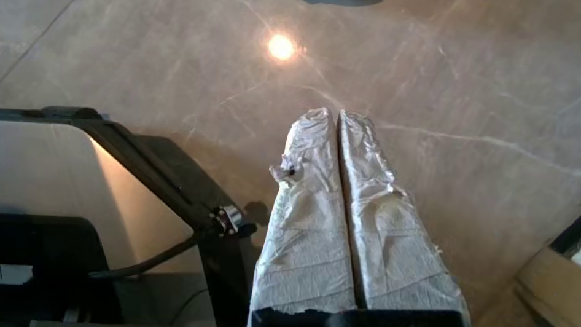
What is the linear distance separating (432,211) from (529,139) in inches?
7.66

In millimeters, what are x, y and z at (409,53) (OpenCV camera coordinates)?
(188, -175, 618)

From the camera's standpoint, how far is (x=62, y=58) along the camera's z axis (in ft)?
2.084

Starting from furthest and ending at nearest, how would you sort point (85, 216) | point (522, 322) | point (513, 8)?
point (522, 322) > point (513, 8) > point (85, 216)

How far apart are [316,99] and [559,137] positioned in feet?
1.317

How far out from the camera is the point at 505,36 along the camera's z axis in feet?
2.007

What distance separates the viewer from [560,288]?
0.587 m

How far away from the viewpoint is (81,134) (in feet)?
1.253

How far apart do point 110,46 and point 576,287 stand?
2.584ft

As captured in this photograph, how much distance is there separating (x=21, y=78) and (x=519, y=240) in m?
0.864

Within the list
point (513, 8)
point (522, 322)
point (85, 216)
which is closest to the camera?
point (85, 216)

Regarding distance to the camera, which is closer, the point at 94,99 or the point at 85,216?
the point at 85,216

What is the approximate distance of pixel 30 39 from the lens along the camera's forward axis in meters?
0.632

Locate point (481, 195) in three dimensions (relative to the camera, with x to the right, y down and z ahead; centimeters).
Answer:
(31.3, 5.2, 64.8)

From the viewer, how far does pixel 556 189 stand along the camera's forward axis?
64.6 centimetres

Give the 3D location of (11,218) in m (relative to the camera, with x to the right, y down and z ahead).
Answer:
(-0.277, 0.054, 0.401)

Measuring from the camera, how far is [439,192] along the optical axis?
0.650 m

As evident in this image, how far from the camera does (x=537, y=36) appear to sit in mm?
611

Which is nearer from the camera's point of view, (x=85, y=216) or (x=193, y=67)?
(x=85, y=216)

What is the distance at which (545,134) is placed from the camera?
63.2 cm

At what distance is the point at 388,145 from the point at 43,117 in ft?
1.549

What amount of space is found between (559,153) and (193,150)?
0.598 metres
